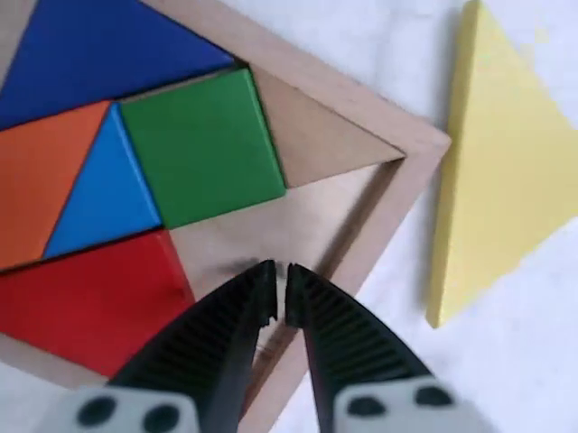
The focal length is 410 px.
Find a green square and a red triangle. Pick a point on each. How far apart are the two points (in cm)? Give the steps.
Green square: at (203, 149), depth ≈ 11.2 cm
Red triangle: at (86, 302), depth ≈ 12.3 cm
Offset across the image ≈ 5.8 cm
Depth offset = 12.3 - 11.2 = 1.1 cm
Straight-line distance = √(offset across the image² + depth offset²) = √(5.8² + 1.1²) = 5.9 cm
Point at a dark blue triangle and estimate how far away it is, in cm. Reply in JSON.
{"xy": [99, 50], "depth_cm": 10.6}
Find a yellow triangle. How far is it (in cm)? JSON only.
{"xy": [506, 171], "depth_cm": 12.0}
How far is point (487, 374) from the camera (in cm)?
14.3
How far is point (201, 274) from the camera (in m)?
0.127
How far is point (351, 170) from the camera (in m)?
0.120
